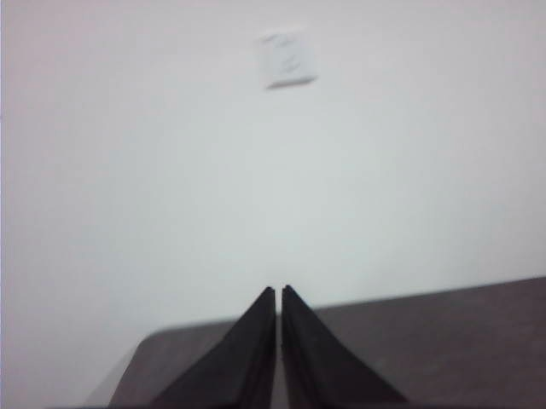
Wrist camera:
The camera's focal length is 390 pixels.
Question: Give the depth of the wall socket at (288, 57) relative to the camera. A rough figure will do.
Answer: 72 cm

Question: Estimate the distance between the camera and the spot at (501, 375). A rough figure will do.
Answer: 58 cm

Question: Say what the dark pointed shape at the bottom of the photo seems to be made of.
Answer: It is too dark to be sure, but it may be black plastic or rubber.

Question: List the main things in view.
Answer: Pale wall, small white square fixture, dark surface, black pointed gripper-like shape

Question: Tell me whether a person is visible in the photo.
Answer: No, none is visible.

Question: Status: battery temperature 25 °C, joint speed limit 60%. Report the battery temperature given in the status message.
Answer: The battery temperature is 25 °C.

